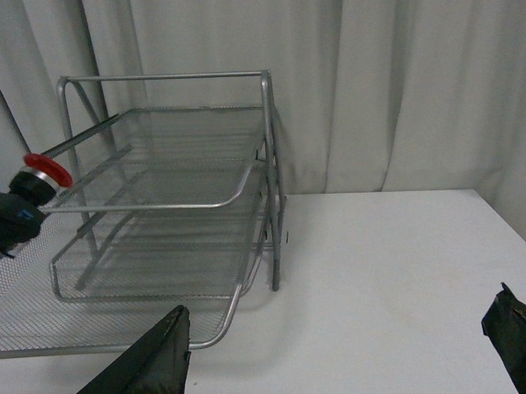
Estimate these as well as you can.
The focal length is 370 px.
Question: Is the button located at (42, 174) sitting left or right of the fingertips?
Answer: Left

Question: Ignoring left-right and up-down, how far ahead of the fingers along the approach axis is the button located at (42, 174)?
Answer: 20.8 cm

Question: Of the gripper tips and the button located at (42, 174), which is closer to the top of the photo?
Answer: The button located at (42, 174)

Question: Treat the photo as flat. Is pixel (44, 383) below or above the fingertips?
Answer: Below

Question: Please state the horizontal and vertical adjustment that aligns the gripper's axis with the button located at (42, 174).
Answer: 21.9 cm to the left; 4.5 cm down

